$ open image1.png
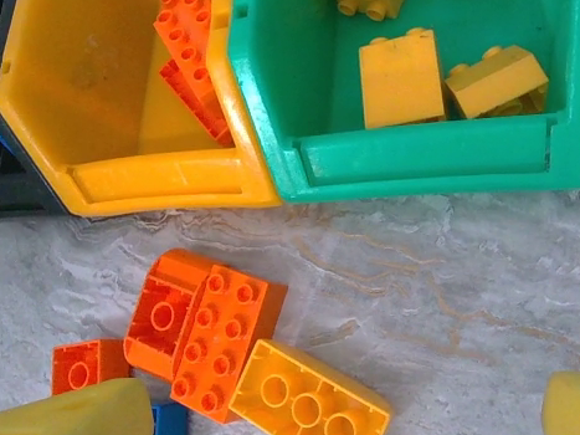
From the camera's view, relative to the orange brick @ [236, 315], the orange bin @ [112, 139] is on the left.
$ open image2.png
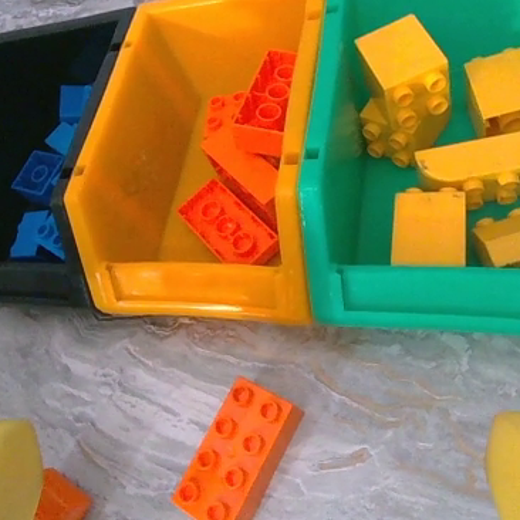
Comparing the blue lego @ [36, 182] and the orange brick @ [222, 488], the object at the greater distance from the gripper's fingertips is the blue lego.
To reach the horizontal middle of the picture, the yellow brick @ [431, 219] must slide left.
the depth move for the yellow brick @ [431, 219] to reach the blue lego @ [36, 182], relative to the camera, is farther
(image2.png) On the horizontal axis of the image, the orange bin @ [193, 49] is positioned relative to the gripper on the left.
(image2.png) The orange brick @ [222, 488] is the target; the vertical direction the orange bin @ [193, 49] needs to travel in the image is down.
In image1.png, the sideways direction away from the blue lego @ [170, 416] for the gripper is right.
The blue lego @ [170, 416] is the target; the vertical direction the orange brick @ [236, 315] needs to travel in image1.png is down.
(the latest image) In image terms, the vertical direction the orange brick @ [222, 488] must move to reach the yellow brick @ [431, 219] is up.
